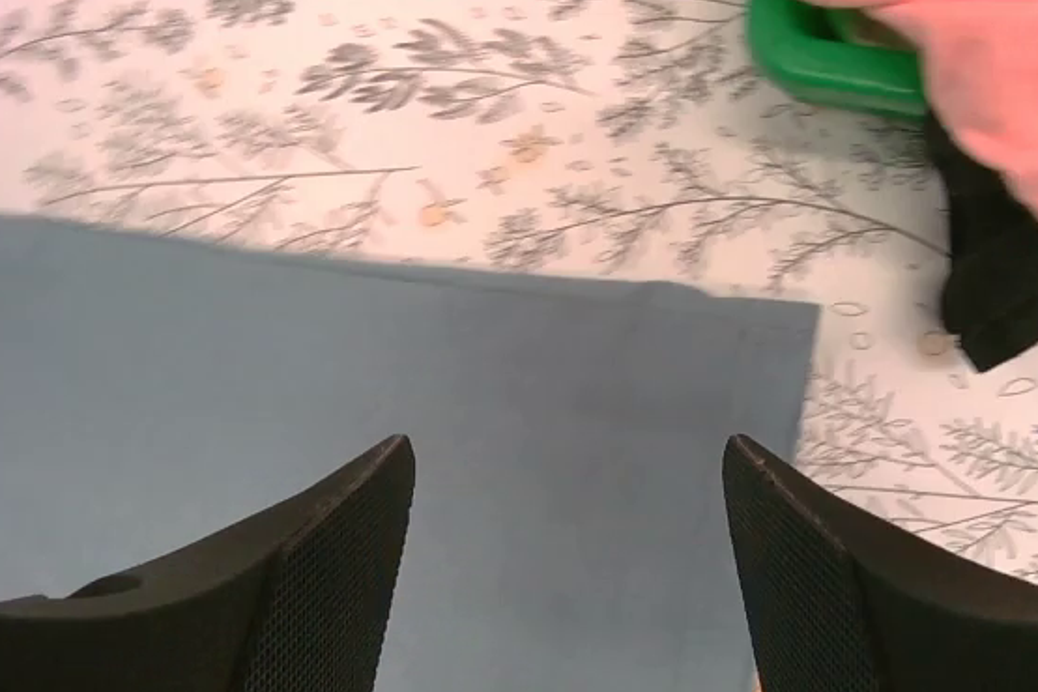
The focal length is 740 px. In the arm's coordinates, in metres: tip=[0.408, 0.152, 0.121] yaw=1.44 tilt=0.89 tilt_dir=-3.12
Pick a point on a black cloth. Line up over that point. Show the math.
Black cloth: at (1023, 283)
Where the gripper would land: (628, 415)
Error right in the picture ≈ 0.108 m
Error up in the picture ≈ 0.039 m
Picture right, in the arm's axes = (cos(yaw), sin(yaw)) = (cos(1.44), sin(1.44)) = (0.130, 0.991)
Picture up, in the arm's axes = (-sin(yaw), cos(yaw)) = (-0.991, 0.130)
Move = error right · picture right + error up · picture up = 0.108 · (0.130, 0.991) + 0.039 · (-0.991, 0.130) = (-0.025, 0.112) m
Target = tip + move = (0.408, 0.152) + (-0.025, 0.112) = (0.383, 0.264) m
Length of the move = √((-0.025)² + 0.112²) = 0.115 m
Lined up before moving (within 0.02 m)? 0.115 ≥ 0.02, so no
